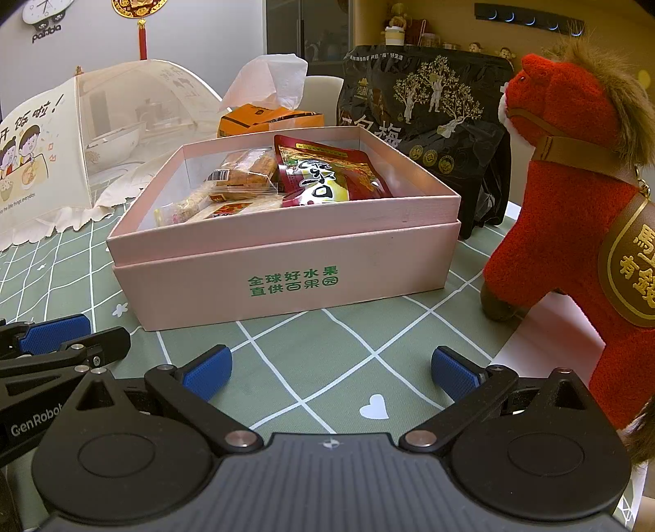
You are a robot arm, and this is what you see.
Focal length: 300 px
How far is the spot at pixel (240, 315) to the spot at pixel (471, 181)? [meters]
0.203 m

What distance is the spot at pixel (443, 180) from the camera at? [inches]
9.5 in

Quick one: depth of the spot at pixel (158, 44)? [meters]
1.201 m

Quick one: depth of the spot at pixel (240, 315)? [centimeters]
17.1 cm

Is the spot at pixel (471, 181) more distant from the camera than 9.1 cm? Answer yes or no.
yes

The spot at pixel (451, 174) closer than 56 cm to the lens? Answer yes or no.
yes

